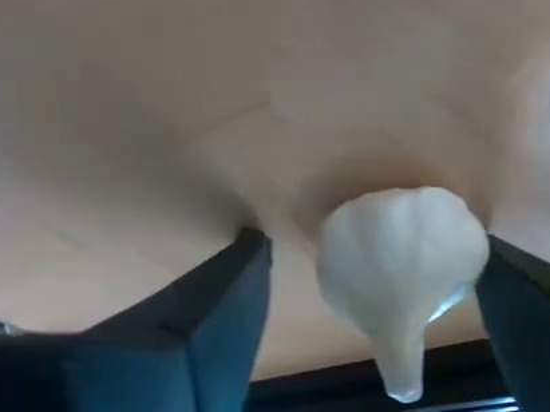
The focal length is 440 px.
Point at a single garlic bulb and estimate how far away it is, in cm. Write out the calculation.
Position in the image: (404, 264)
Endpoints: (318, 243), (449, 309)
Size in the image = √((449 − 318)² + (309 − 243)²) = 147 px
Actual size ≈ 3.0 cm
Depth = focal length × actual size / size in the image = 440 × 3.0 / 147 = 9.0 cm
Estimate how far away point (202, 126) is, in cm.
8.0
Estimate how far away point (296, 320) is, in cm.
14.3
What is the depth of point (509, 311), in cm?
8.8
